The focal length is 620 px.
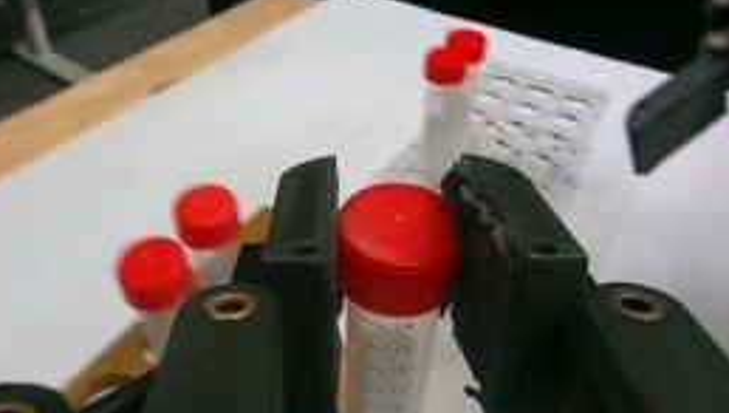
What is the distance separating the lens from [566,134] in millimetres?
350

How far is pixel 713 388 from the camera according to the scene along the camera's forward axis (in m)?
0.06

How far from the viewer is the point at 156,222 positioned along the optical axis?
0.38 metres

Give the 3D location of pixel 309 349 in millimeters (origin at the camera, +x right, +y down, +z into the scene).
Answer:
(-7, 18, 78)

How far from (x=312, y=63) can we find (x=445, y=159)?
0.843 ft

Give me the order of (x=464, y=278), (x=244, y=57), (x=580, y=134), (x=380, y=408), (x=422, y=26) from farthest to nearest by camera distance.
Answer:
(x=422, y=26), (x=244, y=57), (x=580, y=134), (x=380, y=408), (x=464, y=278)

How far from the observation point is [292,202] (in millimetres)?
90

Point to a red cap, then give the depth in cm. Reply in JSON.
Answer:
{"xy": [396, 253], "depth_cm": 8.9}

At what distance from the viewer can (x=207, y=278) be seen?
8.21 inches

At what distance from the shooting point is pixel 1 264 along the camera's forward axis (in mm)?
347

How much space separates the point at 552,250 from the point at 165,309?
0.13 m

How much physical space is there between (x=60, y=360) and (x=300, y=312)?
0.27 m

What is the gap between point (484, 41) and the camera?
0.31 meters

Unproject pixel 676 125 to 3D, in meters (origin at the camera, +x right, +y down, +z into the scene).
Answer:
(0.102, -0.026, 0.204)

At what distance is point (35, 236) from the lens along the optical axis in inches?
14.38

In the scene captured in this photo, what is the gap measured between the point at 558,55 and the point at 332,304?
21.77 inches

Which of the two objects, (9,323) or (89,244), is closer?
(9,323)

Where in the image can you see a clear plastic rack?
[538, 111]
